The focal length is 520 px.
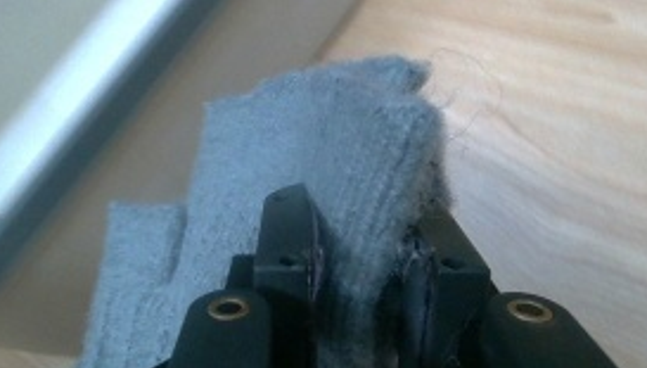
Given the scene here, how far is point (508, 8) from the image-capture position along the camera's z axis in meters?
0.243

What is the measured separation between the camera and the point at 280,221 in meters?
0.090

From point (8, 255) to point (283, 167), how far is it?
105mm

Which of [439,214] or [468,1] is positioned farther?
[468,1]

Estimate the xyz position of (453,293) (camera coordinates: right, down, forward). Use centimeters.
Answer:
(1.9, 1.6, 7.5)

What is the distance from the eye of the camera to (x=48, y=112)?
12.43 inches

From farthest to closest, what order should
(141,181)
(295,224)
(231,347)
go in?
(141,181) > (295,224) > (231,347)

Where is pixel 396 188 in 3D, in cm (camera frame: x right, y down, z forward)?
(1.2, 0.1, 8.9)

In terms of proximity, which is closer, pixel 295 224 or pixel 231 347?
pixel 231 347

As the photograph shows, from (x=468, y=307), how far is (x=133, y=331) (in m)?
0.095

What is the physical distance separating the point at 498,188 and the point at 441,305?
0.139 metres

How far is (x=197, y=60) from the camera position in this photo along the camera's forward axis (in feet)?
0.640

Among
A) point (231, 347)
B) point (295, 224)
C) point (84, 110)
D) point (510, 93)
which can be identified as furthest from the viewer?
point (510, 93)

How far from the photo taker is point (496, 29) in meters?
0.239

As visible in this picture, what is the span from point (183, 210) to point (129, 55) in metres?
0.059

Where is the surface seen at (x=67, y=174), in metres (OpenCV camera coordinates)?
(-0.086, -0.003, 0.168)

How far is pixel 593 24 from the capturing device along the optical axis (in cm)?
22.4

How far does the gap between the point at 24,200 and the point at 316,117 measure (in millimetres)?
106

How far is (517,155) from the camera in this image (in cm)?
20.8

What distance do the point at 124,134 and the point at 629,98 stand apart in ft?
0.623

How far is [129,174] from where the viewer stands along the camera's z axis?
0.192 m

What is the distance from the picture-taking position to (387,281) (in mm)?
88

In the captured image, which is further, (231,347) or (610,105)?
(610,105)
